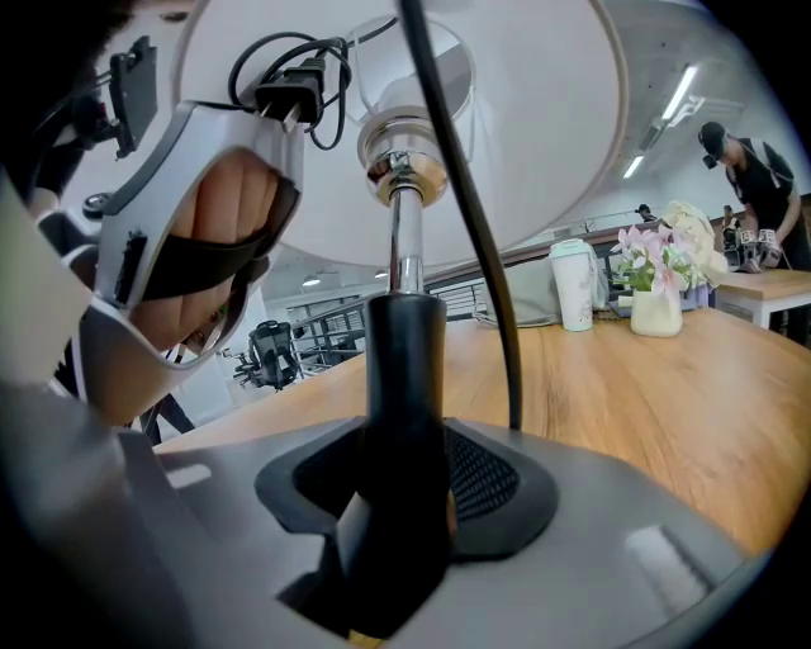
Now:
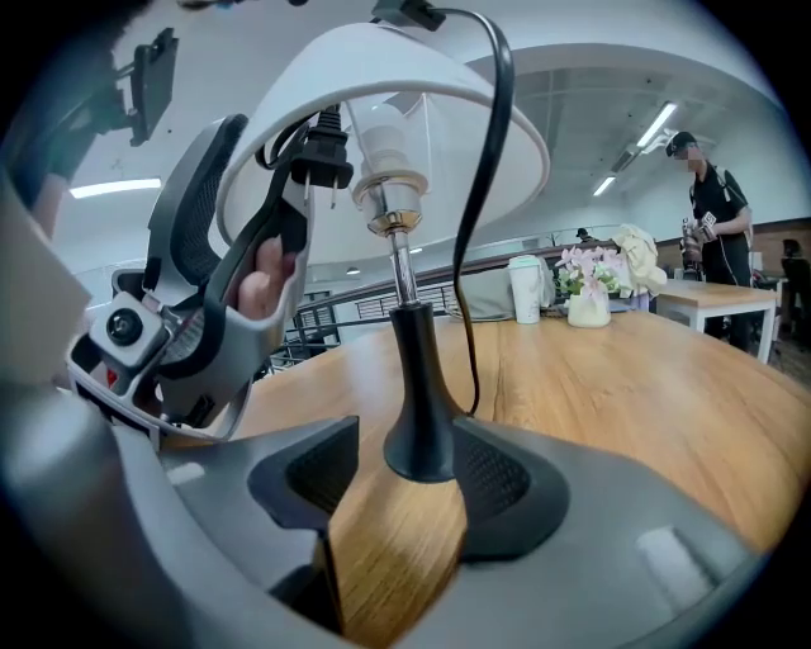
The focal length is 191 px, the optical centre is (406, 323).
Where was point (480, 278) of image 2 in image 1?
[515, 272]
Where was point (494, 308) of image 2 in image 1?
[534, 310]
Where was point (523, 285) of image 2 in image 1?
[571, 280]
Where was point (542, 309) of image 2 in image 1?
[595, 311]
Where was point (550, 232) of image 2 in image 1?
[583, 220]
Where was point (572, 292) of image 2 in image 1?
[635, 287]
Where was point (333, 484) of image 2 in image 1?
on the gripper
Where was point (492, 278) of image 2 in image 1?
[529, 271]
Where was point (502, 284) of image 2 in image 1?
[543, 279]
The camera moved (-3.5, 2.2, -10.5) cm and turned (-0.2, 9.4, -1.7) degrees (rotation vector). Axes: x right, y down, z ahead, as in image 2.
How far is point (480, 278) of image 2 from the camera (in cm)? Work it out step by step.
Same point in image 1: (515, 272)
Lens distortion: too large to triangulate
Estimated depth ≈ 64.5 cm
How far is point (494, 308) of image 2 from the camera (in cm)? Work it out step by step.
Same point in image 1: (534, 310)
Lens distortion: too large to triangulate
Estimated depth ≈ 61.1 cm
